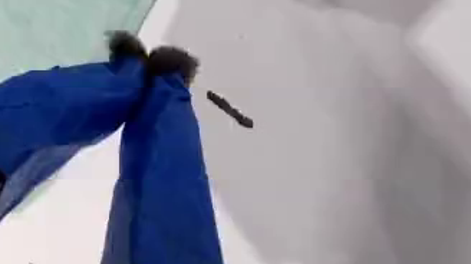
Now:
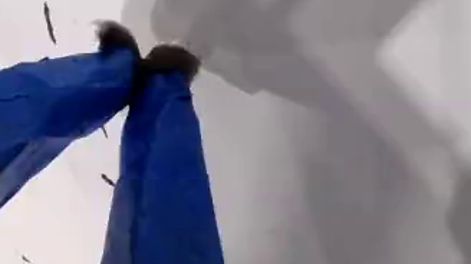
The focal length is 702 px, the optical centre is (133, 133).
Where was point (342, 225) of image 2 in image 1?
[409, 234]
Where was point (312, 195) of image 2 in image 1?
[377, 207]
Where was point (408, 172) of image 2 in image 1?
out of view
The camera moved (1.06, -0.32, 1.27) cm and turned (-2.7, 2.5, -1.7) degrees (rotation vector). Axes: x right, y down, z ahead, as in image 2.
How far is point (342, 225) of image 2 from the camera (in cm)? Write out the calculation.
Match in image 1: (409, 234)
Lens distortion: small
Corrected for the turn = (409, 234) rotated by (2.7, -2.5, 1.7) degrees = (370, 207)
Shift in x = 370 - 342 = 28 px
Pixels from centre = 370 - 133 = 237 px
Depth = (focal length × move right - pixels from centre × move ahead) / shift = (702 × 1.06 - 237 × 1.27) / 28 = (744.12 - 300.99) / 28 = 443.13 / 28 = 15.8 cm
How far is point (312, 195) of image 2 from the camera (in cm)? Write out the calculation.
Match in image 1: (377, 207)
Lens distortion: small
Corrected for the turn = (377, 207) rotated by (2.7, -2.5, 1.7) degrees = (340, 180)
Shift in x = 340 - 312 = 28 px
Pixels from centre = 340 - 133 = 207 px
Depth = (focal length × move right - pixels from centre × move ahead) / shift = (702 × 1.06 - 207 × 1.27) / 28 = (744.12 - 262.89) / 28 = 481.23 / 28 = 17.2 cm
